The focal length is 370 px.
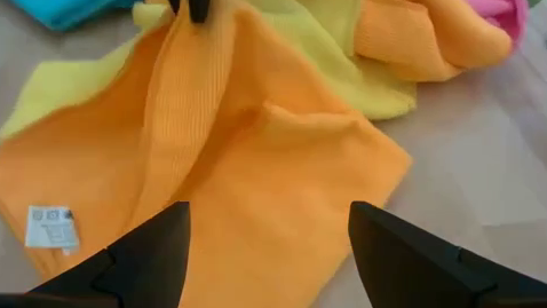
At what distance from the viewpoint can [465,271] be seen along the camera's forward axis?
2.70 inches

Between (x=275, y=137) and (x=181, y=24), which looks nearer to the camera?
(x=181, y=24)

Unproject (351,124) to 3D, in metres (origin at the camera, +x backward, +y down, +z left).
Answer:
(-0.231, -0.018, -0.047)

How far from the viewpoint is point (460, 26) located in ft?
0.85

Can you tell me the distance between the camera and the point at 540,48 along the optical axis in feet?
1.14

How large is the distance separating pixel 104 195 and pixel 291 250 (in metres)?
0.11

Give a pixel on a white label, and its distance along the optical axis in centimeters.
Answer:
[50,228], 18.8 centimeters

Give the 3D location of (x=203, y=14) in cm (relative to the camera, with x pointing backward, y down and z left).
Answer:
(-19.6, -7.5, 3.8)

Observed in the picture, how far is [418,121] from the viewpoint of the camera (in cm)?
28.1

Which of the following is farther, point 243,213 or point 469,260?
point 243,213

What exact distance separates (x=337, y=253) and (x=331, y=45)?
128mm

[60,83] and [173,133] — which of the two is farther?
[60,83]

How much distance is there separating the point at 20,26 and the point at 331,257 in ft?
1.11

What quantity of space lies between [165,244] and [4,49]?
327mm

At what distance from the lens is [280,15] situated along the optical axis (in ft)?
0.76

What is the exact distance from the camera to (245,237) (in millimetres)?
201

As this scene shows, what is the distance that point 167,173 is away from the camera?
18.9 cm

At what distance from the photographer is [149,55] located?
0.715 ft
